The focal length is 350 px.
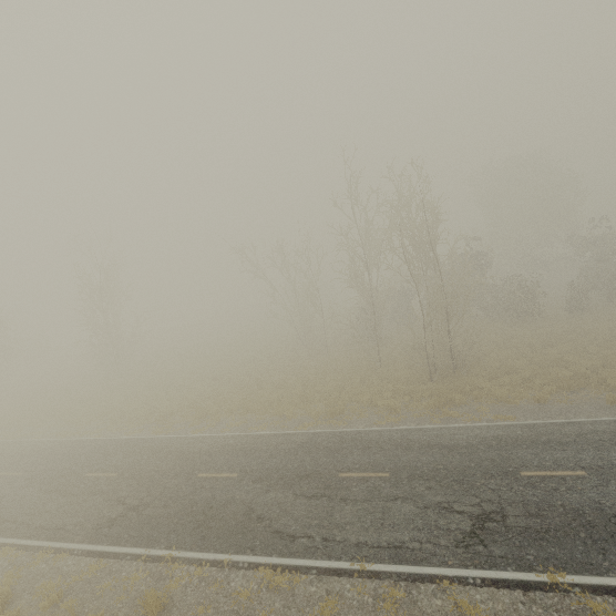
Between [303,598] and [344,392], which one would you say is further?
[344,392]

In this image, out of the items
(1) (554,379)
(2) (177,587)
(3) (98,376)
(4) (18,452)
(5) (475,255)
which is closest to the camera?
(2) (177,587)

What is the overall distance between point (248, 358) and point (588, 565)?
2732 centimetres

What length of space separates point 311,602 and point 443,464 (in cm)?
629

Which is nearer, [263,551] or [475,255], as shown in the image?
[263,551]

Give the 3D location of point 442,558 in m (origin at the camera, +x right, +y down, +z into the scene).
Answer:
(3.35, 6.28, 8.79)

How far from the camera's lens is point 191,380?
29.0 metres

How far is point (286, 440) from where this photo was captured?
16086mm

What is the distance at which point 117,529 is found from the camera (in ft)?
38.9

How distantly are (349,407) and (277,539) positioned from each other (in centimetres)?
939

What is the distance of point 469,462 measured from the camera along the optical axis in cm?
1224

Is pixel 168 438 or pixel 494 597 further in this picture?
pixel 168 438

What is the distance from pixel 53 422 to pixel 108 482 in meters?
13.7

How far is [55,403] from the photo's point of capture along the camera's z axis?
28293 mm

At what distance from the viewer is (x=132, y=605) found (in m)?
9.07

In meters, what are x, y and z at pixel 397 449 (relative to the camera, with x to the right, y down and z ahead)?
(3.48, 5.55, 13.82)

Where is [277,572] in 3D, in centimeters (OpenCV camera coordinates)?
(-82, 705, 931)

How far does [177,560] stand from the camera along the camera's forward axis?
10.1 m

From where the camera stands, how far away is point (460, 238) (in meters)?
31.3

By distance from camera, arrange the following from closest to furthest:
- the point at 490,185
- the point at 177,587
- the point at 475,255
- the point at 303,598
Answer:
the point at 303,598
the point at 177,587
the point at 475,255
the point at 490,185

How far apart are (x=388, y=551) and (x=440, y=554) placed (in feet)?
4.24

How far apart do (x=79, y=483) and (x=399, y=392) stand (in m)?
15.8
